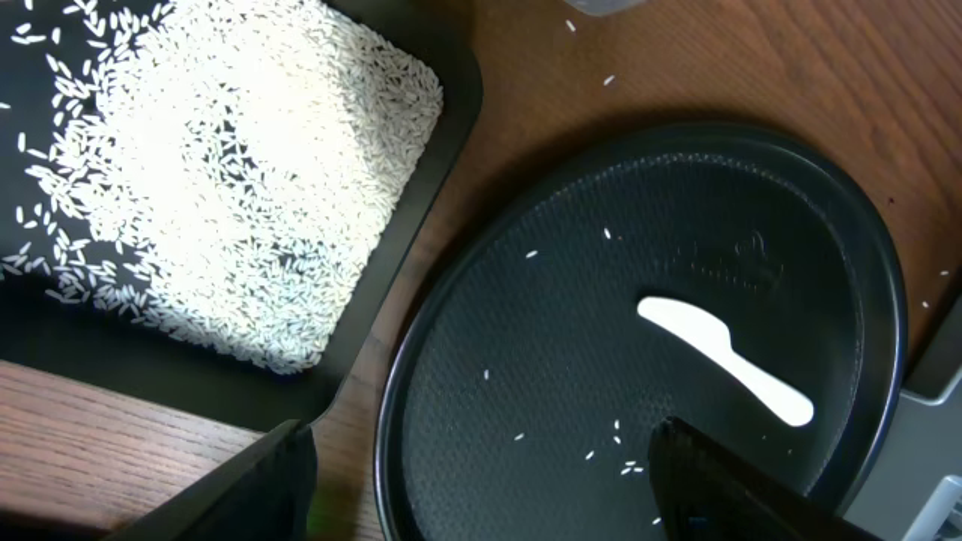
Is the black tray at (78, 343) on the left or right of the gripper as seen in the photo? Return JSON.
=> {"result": "left"}
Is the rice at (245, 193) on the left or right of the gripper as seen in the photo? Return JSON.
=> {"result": "left"}
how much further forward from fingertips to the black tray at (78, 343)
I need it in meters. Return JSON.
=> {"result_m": 0.098}
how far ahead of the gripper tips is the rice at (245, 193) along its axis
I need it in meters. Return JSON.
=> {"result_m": 0.138}
